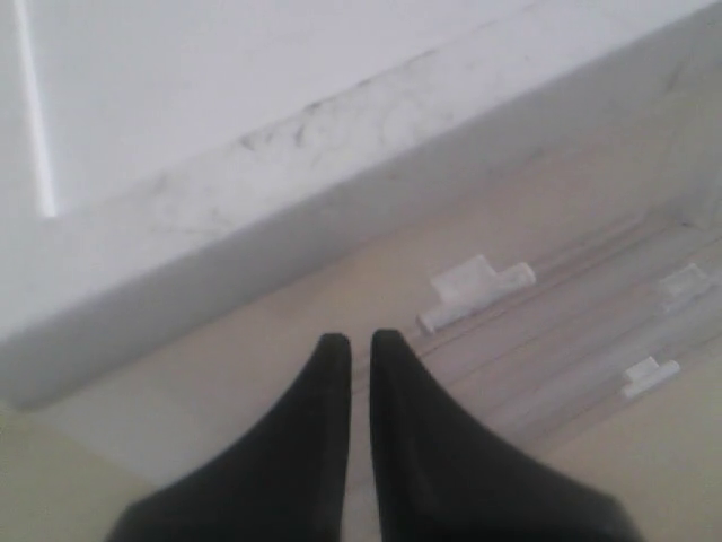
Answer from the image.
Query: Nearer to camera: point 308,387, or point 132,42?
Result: point 308,387
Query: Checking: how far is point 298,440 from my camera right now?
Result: around 7.2cm
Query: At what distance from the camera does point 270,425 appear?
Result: around 8.1cm
